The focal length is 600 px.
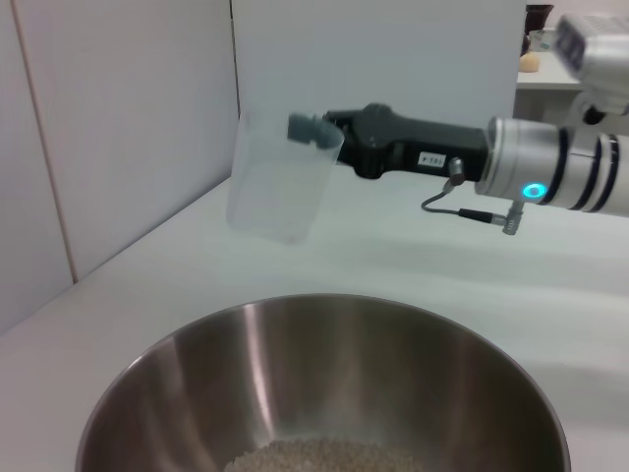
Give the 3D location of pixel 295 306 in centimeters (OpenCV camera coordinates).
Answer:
(-0.8, 4.3, 38.0)

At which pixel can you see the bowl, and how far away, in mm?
(324,365), 382 mm

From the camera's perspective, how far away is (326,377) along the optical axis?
1.254ft

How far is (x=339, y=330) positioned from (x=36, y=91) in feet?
1.089

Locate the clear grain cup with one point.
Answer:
(280, 188)

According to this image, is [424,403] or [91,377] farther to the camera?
[91,377]

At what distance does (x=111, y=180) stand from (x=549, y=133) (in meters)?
0.419

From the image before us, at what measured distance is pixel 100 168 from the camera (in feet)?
1.958

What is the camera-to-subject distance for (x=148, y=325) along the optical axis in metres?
0.514

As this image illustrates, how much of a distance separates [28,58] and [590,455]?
1.654 ft

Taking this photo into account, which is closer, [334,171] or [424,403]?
[424,403]

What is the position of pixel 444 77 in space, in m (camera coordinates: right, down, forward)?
(0.183, -0.216, 0.807)

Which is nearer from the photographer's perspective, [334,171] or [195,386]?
[195,386]

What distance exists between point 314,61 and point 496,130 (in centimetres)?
46.9

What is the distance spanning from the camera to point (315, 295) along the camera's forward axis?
0.380m

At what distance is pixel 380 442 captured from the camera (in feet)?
1.216

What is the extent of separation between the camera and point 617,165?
0.388 meters

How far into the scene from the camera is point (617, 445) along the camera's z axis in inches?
14.89

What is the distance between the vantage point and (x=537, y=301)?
0.528m
